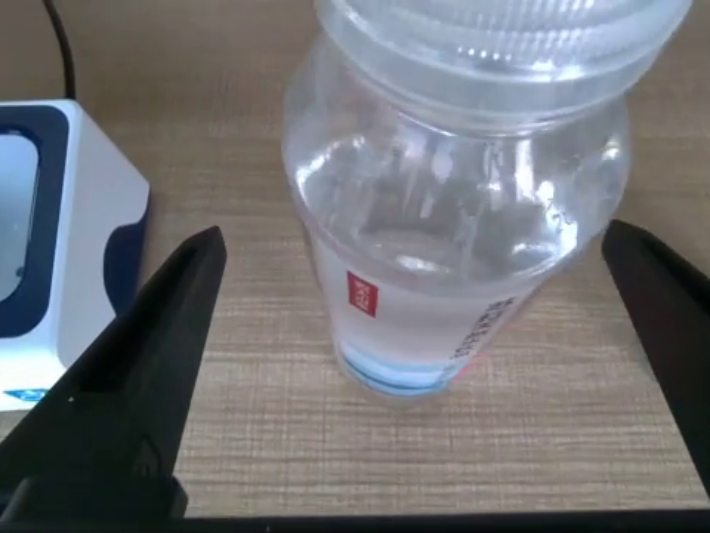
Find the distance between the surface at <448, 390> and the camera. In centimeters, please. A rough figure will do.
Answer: approx. 21 cm
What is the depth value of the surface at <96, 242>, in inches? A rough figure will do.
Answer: approx. 8 in
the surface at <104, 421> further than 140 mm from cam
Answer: no
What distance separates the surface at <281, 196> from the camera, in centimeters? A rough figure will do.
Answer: approx. 25 cm
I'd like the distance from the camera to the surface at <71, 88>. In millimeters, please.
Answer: approx. 282 mm
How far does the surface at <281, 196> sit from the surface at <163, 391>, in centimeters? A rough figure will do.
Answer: approx. 18 cm
